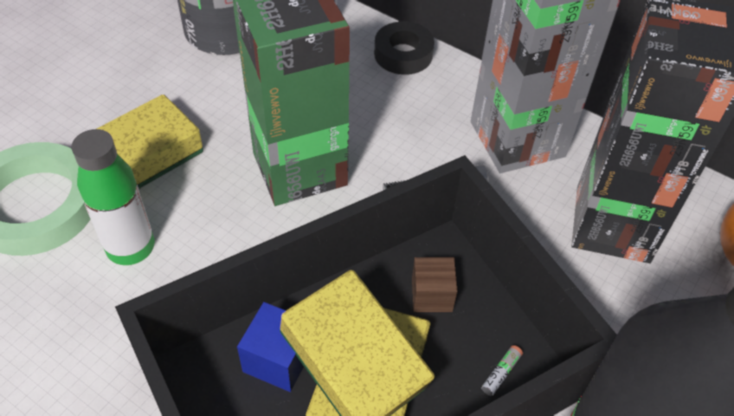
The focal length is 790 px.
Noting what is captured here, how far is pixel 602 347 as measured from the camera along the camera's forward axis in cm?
54.9

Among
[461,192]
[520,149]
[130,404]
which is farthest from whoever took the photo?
[520,149]

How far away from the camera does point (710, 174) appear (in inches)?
29.43

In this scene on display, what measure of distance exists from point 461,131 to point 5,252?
0.428 metres

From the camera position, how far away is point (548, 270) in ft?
1.925

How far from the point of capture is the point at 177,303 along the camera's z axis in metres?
0.578

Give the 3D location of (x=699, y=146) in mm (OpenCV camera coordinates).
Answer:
(239, -44, 566)

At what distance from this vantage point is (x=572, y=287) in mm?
578

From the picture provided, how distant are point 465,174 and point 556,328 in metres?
0.142

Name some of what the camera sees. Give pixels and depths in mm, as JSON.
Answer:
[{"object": "box", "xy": [296, 94], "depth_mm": 612}, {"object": "battery", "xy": [502, 370], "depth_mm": 604}, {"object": "cube", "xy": [269, 350], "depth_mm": 575}]

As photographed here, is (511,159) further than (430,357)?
Yes

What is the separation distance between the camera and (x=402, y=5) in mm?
1273

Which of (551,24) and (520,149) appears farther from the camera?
(520,149)

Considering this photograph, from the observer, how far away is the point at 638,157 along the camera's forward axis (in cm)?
58.8

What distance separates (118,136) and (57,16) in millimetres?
234

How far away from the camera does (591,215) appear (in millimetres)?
651

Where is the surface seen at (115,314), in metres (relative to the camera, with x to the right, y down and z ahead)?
(-0.204, 0.086, 0.640)

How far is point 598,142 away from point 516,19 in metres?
0.124
